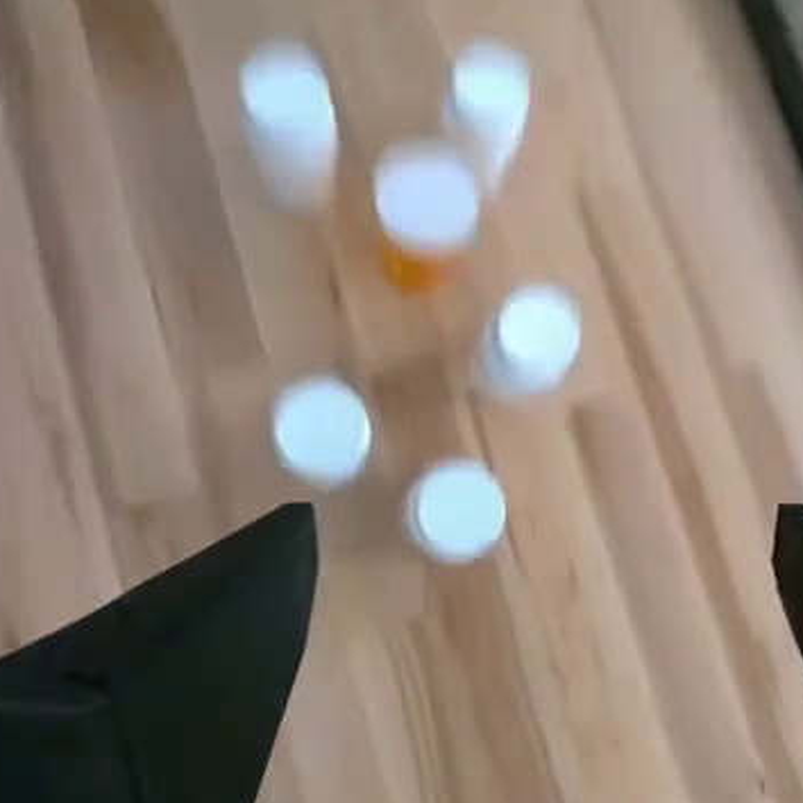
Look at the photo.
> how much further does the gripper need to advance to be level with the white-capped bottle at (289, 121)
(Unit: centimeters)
Approx. 22.8 centimeters
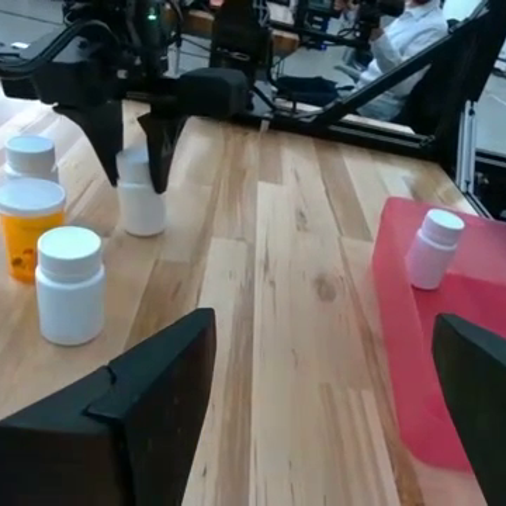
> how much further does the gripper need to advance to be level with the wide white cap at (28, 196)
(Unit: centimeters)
Approx. 21.4 centimeters
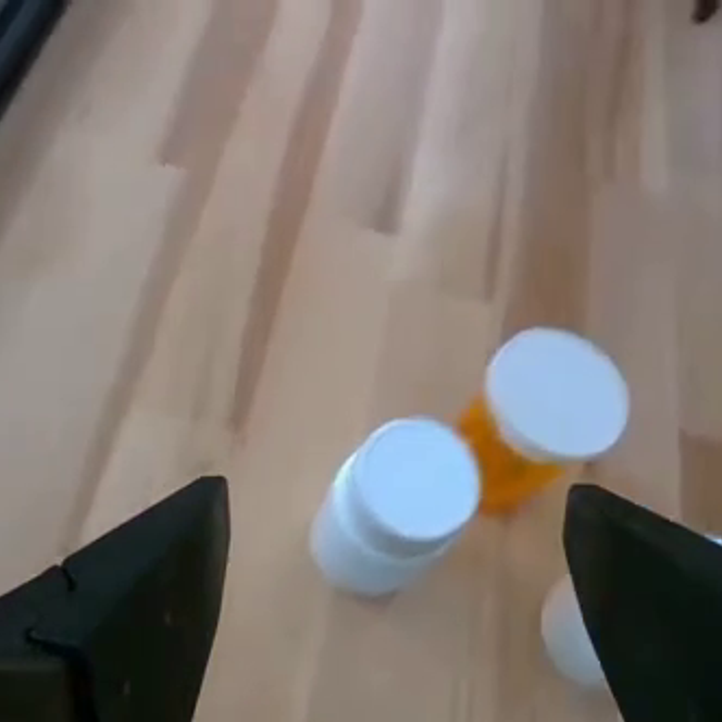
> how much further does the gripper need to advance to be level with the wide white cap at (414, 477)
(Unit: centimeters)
Approx. 7.8 centimeters
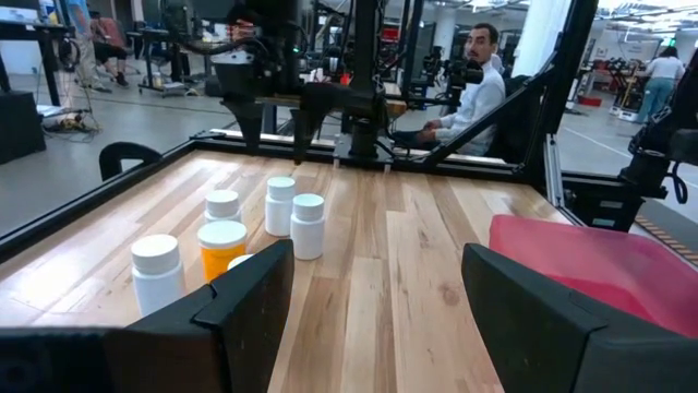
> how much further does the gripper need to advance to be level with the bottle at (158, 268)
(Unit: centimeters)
Approx. 15.7 centimeters
